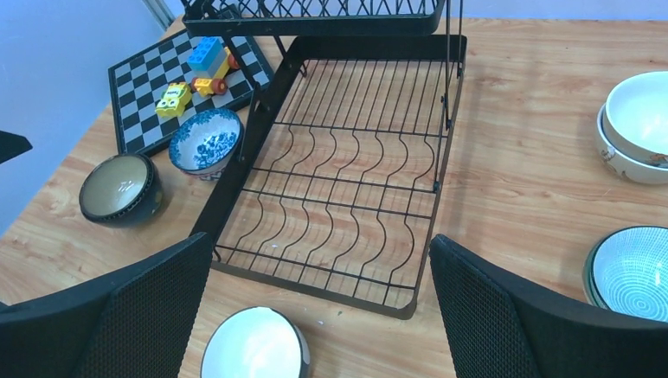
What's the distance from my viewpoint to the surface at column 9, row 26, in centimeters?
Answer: About 66.5 cm.
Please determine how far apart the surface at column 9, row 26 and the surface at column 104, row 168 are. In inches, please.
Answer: About 13.8 in.
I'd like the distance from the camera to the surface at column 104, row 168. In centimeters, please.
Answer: About 58.1 cm.
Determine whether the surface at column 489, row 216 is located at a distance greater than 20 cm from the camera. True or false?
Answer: True.
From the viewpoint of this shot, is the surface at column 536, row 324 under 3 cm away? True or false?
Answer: False.
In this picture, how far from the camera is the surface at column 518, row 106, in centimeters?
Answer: About 53.5 cm.
